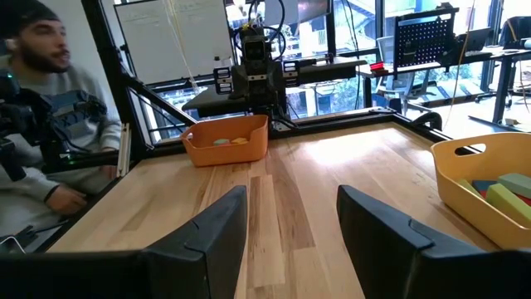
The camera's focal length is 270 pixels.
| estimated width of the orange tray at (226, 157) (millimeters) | 193 |
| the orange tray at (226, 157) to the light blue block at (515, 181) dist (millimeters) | 502 |
